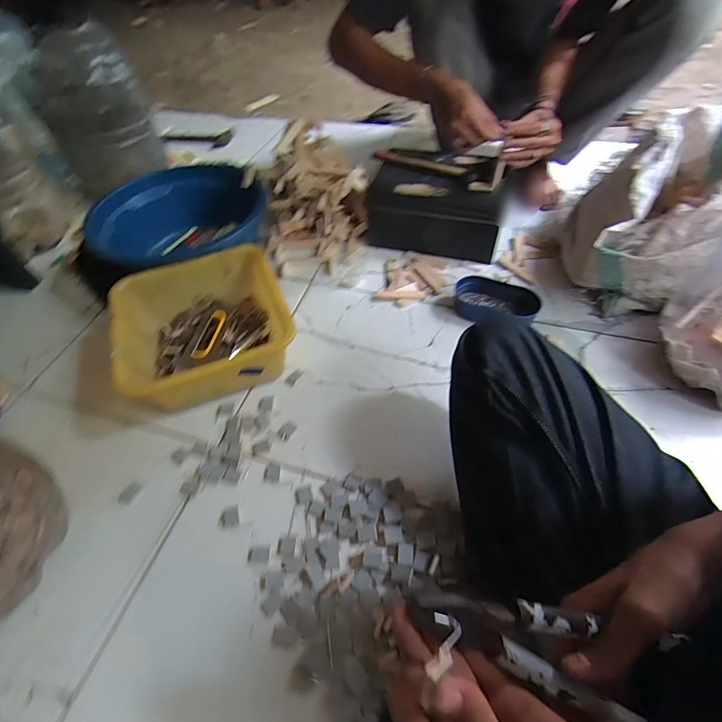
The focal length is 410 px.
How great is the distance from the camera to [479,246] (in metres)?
0.849

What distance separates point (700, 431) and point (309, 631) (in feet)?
2.047

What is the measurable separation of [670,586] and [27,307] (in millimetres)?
1104

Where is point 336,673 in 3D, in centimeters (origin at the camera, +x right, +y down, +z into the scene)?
(-2.7, 34.8, 45.3)

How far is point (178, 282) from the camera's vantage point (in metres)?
0.731

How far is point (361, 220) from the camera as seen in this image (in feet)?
2.920

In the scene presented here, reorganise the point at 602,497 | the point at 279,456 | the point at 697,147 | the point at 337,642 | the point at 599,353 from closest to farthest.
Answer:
the point at 602,497 < the point at 337,642 < the point at 279,456 < the point at 599,353 < the point at 697,147

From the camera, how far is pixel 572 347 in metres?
0.726

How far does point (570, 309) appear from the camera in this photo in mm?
772

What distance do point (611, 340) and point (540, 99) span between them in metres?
0.476

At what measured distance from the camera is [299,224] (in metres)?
0.918

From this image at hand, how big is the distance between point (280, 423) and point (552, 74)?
0.865m

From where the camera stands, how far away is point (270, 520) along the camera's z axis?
22.07 inches

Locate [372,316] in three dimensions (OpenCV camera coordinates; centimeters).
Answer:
(2.3, -8.6, 79.2)

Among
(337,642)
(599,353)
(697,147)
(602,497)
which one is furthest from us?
(697,147)

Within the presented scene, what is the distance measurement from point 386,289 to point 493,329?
37.5cm

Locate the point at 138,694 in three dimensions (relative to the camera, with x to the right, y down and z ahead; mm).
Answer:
(-233, 351, 428)

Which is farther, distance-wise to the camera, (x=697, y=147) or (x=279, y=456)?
(x=697, y=147)

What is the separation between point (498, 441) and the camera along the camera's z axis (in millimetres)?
458

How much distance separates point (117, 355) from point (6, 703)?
0.416 m

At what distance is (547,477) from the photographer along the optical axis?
43.0cm

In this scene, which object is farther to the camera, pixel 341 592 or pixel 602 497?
pixel 341 592

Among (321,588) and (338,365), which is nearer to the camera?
(321,588)
